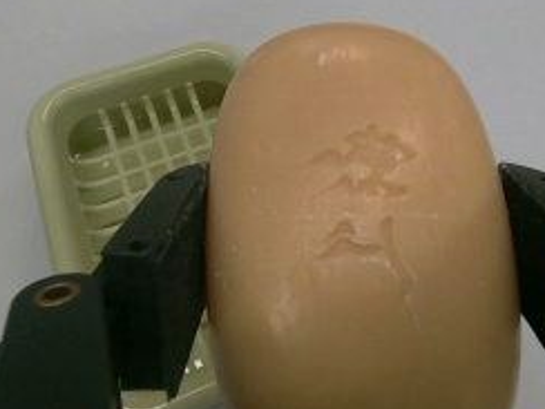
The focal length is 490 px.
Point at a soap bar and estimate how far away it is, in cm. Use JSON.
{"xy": [360, 278], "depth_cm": 7.2}
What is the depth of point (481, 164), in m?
0.09
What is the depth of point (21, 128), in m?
0.20
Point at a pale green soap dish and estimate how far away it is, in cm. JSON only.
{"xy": [121, 126], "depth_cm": 18.6}
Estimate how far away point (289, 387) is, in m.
0.07
